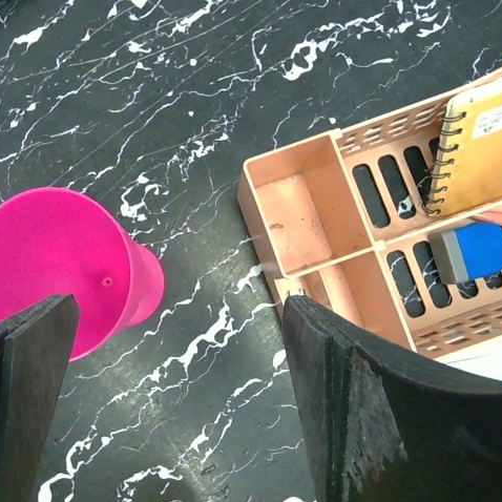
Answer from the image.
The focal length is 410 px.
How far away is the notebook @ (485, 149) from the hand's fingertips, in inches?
11
